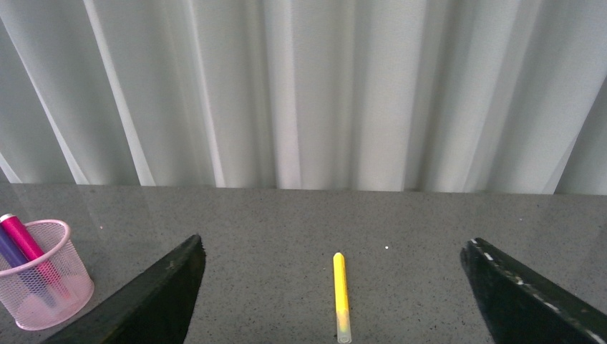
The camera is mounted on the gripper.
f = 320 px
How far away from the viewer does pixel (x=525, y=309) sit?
7.5 cm

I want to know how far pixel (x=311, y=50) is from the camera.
50.4 cm

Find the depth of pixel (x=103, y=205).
60.5 cm

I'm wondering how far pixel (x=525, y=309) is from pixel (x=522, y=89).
59.9 cm

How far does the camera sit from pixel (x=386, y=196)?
61.3 cm

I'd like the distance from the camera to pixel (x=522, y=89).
54.3 cm

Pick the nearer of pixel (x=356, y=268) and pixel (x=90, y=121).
pixel (x=356, y=268)

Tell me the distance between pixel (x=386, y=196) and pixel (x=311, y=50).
30.4 cm

